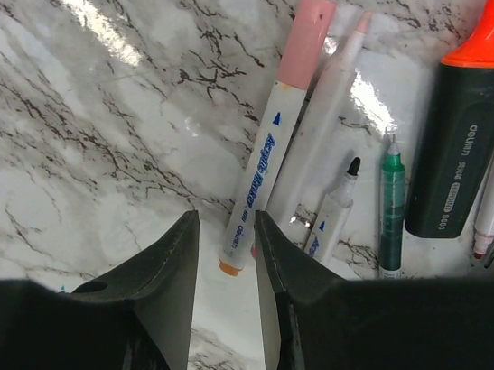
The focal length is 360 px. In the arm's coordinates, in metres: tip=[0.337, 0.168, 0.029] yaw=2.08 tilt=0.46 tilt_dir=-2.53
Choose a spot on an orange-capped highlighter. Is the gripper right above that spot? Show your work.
Orange-capped highlighter: pixel (478, 79)
Where the gripper would land: (229, 202)
Gap right in the picture ≈ 0.087 m
Gap up in the picture ≈ 0.058 m
Picture right, in the arm's axes = (cos(yaw), sin(yaw)) = (cos(2.08), sin(2.08)) = (-0.487, 0.873)
Picture up, in the arm's axes = (-sin(yaw), cos(yaw)) = (-0.873, -0.487)
Move = gap right · picture right + gap up · picture up = 0.087 · (-0.487, 0.873) + 0.058 · (-0.873, -0.487) = (-0.093, 0.048) m
Target = tip + move = (0.337, 0.168) + (-0.093, 0.048) = (0.244, 0.216) m
Length of the move = √((-0.093)² + 0.048²) = 0.105 m
Lined up (within 0.02 m)? 0.105 ≥ 0.02, so no
